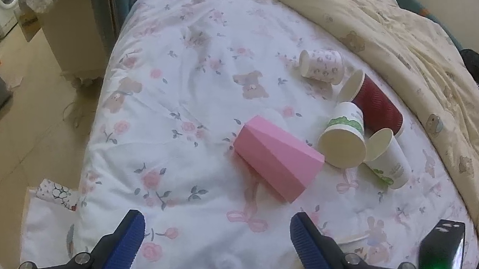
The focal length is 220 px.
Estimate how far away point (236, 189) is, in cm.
24.7
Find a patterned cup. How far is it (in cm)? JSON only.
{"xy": [322, 66], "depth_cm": 32.3}
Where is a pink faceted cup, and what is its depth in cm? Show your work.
Location: (277, 158)
Endpoints: (241, 129), (310, 183)
Apparent size = sqrt((310 - 241)^2 + (183 - 129)^2) = 88 px
Real size: about 9.3 cm
Depth = focal length * real size / apparent size = 220 * 9.3 / 88 = 23.3 cm
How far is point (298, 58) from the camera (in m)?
0.386
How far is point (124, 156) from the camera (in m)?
0.232
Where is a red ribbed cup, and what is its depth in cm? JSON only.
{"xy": [377, 104], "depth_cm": 27.8}
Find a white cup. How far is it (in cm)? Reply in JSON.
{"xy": [389, 161], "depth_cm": 23.9}
